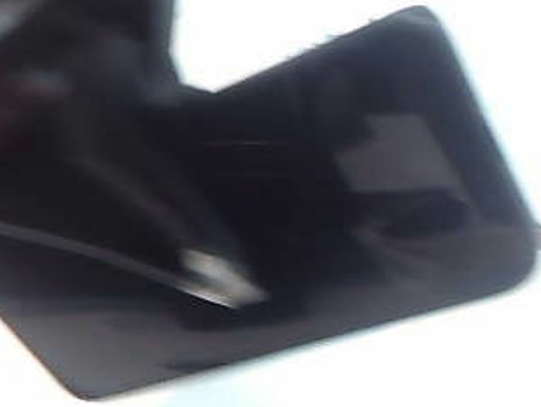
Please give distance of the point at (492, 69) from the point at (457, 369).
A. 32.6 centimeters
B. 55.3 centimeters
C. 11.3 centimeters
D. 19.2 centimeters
C.
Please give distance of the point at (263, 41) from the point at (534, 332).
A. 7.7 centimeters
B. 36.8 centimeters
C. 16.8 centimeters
C.
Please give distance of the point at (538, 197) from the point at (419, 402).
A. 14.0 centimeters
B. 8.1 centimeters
B.
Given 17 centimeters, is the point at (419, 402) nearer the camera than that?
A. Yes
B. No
B.
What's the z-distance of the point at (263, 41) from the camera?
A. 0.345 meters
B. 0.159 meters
A.
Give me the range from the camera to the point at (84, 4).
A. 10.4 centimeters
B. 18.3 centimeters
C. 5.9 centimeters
B.
